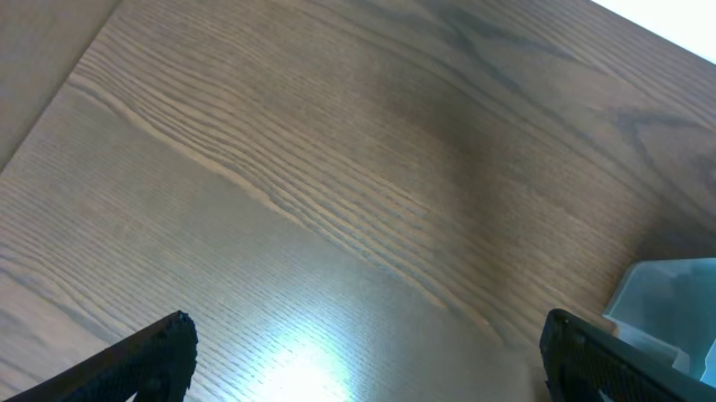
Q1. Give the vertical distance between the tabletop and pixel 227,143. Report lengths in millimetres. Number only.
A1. 0

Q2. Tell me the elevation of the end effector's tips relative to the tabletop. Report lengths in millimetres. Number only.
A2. 258

